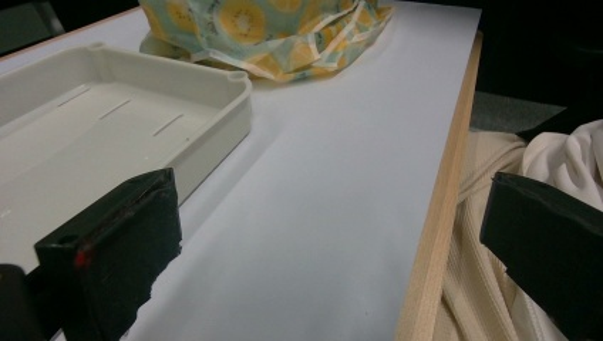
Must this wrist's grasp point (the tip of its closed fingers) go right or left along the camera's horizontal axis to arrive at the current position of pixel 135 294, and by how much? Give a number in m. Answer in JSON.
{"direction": "left", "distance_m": 0.046}

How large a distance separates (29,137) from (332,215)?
25.9 cm

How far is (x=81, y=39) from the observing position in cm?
41.8

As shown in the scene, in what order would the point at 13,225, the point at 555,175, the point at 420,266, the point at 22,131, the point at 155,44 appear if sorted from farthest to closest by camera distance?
the point at 155,44 > the point at 22,131 > the point at 555,175 > the point at 13,225 > the point at 420,266

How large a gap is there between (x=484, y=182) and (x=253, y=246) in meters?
0.196

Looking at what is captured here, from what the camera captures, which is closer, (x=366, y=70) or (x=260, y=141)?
(x=260, y=141)

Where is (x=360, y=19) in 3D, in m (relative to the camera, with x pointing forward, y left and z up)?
(0.365, -0.070, 0.180)

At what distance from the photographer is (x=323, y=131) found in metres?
0.254

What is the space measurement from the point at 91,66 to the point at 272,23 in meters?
0.185

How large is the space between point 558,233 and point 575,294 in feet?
0.042

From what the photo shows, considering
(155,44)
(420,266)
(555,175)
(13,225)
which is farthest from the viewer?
(155,44)

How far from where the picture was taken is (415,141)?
24.2 centimetres

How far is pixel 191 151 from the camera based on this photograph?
19.0cm

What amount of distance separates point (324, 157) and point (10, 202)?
215mm

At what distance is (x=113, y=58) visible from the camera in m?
0.296

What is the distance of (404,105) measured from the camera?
27.8 cm

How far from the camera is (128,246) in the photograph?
0.065m

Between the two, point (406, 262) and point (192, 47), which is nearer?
point (406, 262)

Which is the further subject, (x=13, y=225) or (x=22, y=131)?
(x=22, y=131)

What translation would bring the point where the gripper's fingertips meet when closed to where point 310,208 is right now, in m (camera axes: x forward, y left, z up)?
(0.083, 0.004, -0.016)

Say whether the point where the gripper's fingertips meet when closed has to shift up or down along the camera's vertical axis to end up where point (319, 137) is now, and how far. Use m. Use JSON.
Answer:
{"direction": "up", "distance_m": 0.035}

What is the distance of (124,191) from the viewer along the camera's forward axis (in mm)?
73

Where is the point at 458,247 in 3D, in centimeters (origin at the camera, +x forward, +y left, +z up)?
(21.5, -11.0, -5.4)

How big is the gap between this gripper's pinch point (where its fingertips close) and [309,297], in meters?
0.071

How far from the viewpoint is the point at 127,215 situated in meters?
0.065

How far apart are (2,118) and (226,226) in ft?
0.761

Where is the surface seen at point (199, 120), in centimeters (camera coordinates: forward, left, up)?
(26.5, 8.8, 4.4)
